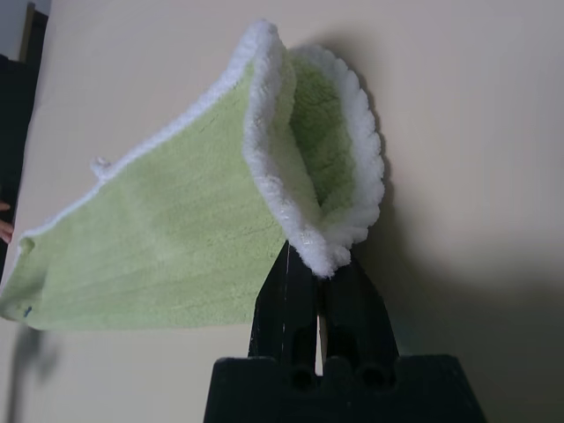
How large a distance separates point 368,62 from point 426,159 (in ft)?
0.157

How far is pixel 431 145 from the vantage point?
112 mm

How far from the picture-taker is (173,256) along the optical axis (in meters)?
0.185

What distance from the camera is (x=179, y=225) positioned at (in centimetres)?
18.4

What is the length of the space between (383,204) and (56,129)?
55.2 centimetres

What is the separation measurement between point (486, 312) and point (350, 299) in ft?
0.135

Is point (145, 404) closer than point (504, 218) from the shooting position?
No

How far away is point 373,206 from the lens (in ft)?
0.379

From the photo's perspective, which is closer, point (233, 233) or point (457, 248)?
point (457, 248)

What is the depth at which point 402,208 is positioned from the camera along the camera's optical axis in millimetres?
116

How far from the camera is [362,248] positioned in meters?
0.123

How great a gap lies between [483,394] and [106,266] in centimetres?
23.1

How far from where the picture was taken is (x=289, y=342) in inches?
3.07

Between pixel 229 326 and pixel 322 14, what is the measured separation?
5.85 inches

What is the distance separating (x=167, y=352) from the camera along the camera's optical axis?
0.198 meters

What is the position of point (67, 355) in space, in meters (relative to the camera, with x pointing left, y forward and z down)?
(0.197, 0.322, 0.135)

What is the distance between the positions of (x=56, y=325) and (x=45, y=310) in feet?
0.113

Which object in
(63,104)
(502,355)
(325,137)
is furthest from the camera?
(63,104)

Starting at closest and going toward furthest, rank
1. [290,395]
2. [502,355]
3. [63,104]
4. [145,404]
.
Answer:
1. [290,395]
2. [502,355]
3. [145,404]
4. [63,104]

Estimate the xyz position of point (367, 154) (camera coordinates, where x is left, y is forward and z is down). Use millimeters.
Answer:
(-30, 119, -19)

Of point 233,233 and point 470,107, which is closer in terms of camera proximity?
point 470,107

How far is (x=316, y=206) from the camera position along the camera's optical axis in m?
0.122

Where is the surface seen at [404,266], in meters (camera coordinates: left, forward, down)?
(-0.042, 0.115, 0.018)
